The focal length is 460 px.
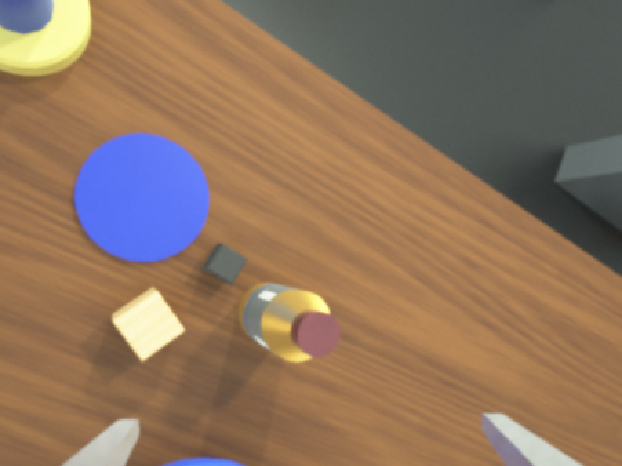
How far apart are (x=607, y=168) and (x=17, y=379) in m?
1.74

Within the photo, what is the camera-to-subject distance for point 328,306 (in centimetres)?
42.1

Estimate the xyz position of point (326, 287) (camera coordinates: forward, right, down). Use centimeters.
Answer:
(42.0, 1.3, 5.0)

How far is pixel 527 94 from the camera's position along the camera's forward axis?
1682 mm

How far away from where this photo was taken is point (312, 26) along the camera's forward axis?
1345mm

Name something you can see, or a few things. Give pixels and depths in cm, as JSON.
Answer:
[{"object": "bottle", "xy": [288, 321], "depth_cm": 30.6}, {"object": "coaster", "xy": [142, 197], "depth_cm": 35.3}, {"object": "cube", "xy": [225, 264], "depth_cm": 35.8}, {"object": "block", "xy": [146, 323], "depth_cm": 32.2}]

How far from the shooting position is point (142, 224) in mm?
353

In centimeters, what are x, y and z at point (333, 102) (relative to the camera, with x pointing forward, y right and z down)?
(42.8, 2.0, -12.2)

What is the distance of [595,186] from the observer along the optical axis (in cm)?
164.4

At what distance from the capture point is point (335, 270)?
0.42 m

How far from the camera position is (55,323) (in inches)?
12.97

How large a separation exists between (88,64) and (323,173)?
0.21 metres

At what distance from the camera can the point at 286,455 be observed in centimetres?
40.0
